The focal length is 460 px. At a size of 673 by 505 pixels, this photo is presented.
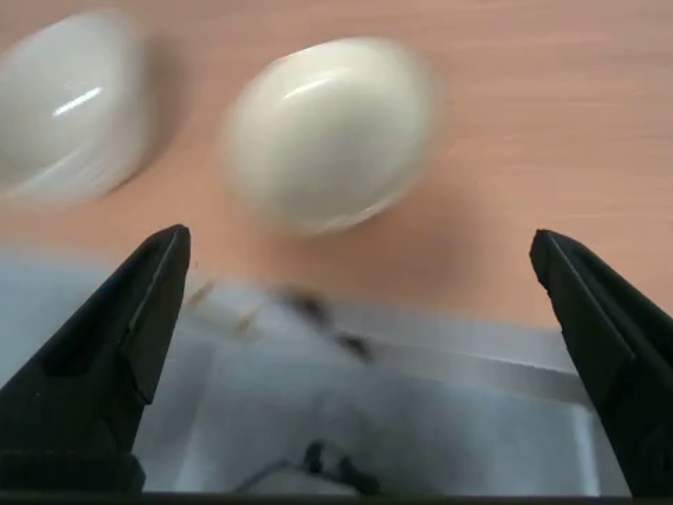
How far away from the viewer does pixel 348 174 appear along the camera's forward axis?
28.9cm

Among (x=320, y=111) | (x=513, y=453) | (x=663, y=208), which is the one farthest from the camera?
(x=513, y=453)

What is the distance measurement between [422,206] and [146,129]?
203mm

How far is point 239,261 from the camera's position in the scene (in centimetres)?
27.8

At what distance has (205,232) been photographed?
0.294 metres

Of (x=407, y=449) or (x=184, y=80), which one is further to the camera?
(x=407, y=449)

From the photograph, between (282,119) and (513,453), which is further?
(513,453)

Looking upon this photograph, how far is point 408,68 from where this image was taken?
1.036ft

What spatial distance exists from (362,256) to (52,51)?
28.8 cm

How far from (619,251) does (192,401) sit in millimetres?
1025

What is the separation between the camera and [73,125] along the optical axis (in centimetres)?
35.9

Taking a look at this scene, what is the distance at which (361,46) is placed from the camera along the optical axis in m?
0.316

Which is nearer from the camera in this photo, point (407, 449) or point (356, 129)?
point (356, 129)

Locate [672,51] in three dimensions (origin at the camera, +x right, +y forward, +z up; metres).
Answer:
(0.204, 0.276, 0.122)

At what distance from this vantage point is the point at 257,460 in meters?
1.002

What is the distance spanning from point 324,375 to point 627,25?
2.847 feet

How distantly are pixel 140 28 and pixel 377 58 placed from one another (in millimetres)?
248

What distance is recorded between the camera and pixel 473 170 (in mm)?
270

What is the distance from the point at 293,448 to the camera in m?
0.987

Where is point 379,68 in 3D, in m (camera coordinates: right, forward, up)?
(0.029, 0.315, 0.128)

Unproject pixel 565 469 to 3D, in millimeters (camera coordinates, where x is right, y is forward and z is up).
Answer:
(419, 832, -396)

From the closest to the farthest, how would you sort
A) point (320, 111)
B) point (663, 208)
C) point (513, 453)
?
point (663, 208) < point (320, 111) < point (513, 453)

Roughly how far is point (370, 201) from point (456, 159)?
0.191 ft
